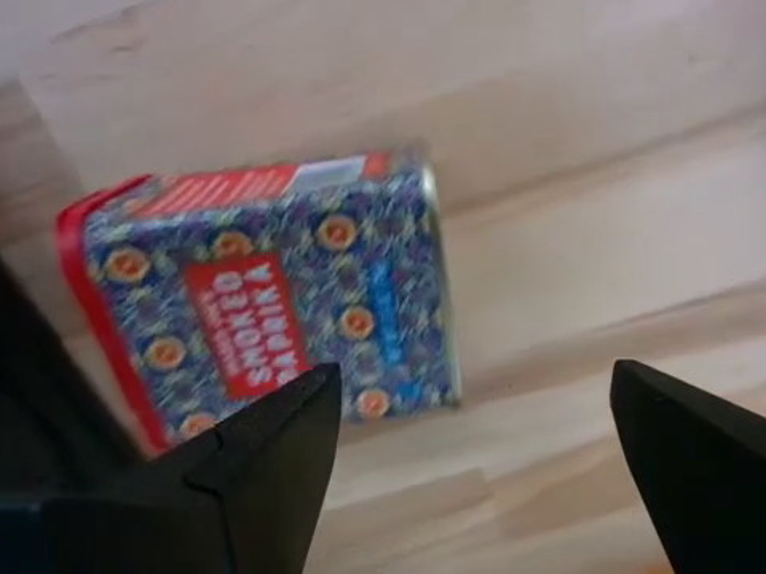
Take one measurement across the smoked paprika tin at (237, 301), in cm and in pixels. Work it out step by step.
Actual span ≈ 8.0 cm
Opposite edges: (89, 320), (444, 276)
Apparent span = √((444 − 89)² + (320 − 276)²) = 358 px
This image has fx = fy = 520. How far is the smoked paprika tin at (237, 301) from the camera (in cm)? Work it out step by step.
Depth = focal length × actual span / apparent span = 520 × 8.0 / 358 = 11.6 cm
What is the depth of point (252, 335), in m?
0.118
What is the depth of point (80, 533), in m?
0.038
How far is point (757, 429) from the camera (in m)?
0.073
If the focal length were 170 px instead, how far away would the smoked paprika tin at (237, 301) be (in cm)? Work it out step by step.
Depth = focal length × actual span / apparent span = 170 × 8.0 / 358 = 3.8 cm
